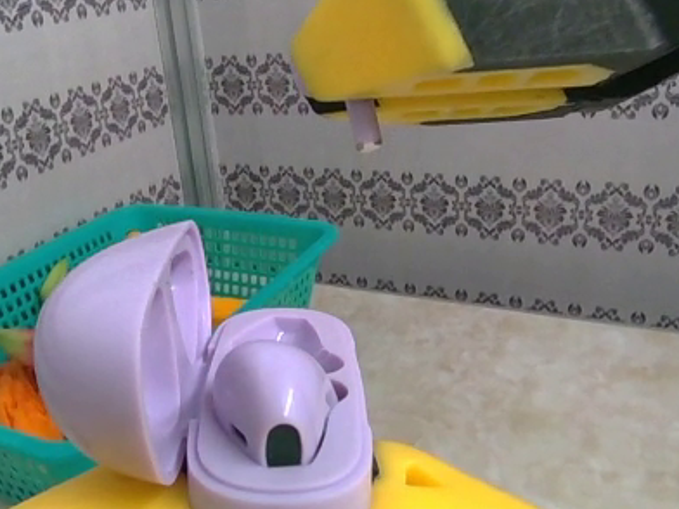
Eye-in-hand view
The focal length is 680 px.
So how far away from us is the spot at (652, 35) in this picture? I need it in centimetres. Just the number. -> 12.6
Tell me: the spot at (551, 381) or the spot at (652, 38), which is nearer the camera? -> spot at (652, 38)
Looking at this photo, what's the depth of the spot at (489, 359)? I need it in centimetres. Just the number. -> 59.9
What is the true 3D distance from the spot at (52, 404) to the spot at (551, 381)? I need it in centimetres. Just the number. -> 54.1
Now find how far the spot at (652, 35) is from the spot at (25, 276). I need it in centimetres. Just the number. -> 58.6
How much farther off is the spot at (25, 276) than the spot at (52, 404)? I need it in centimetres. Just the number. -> 53.0
